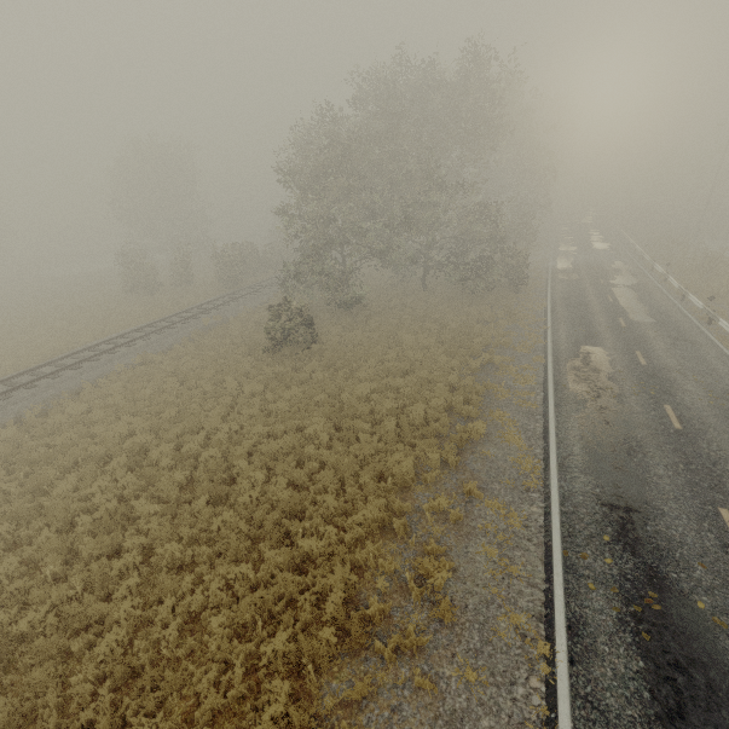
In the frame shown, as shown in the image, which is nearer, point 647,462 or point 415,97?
point 647,462

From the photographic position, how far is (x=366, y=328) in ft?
76.6

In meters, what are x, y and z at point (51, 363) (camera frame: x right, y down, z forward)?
(-16.06, -0.07, 19.70)

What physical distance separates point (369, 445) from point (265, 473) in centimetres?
328

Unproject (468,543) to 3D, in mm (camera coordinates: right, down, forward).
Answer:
(2455, 4227, 9217)

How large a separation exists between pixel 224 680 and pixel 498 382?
1342 cm

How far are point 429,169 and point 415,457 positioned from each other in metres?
17.1

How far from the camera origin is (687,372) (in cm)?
1571

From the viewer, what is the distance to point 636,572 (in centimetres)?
808

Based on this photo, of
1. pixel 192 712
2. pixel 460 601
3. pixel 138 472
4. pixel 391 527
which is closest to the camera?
pixel 192 712

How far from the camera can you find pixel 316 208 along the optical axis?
74.9 ft

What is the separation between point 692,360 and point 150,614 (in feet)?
69.2

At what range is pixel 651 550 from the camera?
8496mm

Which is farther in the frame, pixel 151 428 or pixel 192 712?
pixel 151 428

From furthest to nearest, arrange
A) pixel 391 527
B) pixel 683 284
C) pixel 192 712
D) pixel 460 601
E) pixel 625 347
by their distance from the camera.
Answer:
pixel 683 284, pixel 625 347, pixel 391 527, pixel 460 601, pixel 192 712

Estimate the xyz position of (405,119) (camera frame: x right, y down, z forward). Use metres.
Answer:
(2.33, -13.95, 21.85)

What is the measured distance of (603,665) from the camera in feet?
21.7

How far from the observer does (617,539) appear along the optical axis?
8.82 meters

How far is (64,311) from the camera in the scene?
31.3 metres

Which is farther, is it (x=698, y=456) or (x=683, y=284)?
(x=683, y=284)

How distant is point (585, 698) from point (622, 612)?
1864 millimetres

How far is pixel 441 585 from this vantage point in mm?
8097

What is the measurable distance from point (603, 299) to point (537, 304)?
13.7 ft
